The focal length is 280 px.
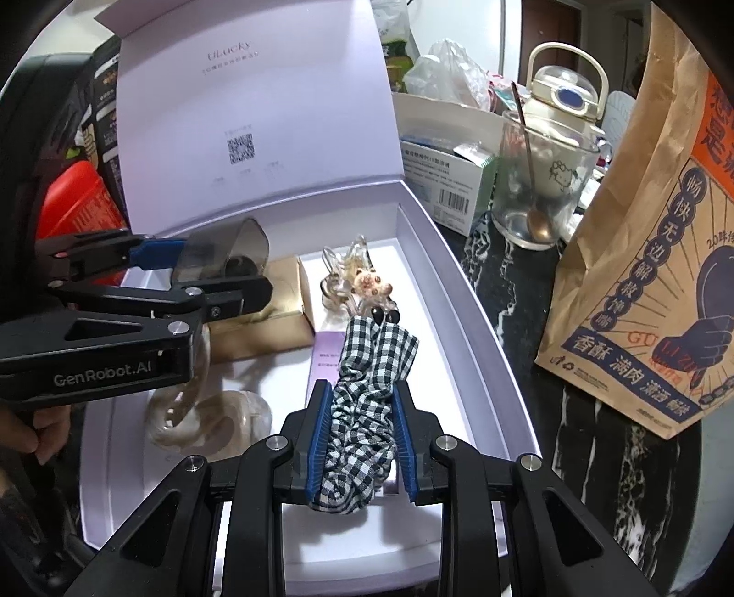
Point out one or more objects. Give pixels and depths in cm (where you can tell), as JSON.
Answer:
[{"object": "white kettle", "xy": [564, 92]}, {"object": "purple card", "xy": [328, 358], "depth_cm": 15.2}, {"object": "spoon", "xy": [532, 193], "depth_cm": 19.4}, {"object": "box", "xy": [464, 294], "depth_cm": 13.1}, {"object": "small printed carton", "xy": [450, 184], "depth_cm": 20.4}, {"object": "brown paper bag", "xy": [642, 276]}]

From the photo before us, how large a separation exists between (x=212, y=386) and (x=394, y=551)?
14.6 centimetres

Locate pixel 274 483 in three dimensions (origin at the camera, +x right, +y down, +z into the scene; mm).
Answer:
(-24, 46, 64)

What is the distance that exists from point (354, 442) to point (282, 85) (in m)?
0.218

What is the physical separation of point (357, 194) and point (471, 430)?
169mm

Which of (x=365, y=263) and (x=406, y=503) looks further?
(x=365, y=263)

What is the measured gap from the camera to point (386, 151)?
17.5 cm

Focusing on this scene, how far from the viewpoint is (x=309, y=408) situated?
0.096 metres

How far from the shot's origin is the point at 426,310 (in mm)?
183

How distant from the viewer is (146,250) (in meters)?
0.124

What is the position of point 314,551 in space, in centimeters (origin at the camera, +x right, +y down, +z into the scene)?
(-2.4, 12.1, 10.5)

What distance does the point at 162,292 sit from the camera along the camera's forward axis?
8.5 cm

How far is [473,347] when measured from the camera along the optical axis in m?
0.128

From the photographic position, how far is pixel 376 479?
0.095m

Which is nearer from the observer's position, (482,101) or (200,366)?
(200,366)

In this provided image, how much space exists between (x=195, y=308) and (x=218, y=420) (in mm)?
48

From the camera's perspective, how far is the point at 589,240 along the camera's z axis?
0.129 metres

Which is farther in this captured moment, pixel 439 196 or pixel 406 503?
pixel 439 196
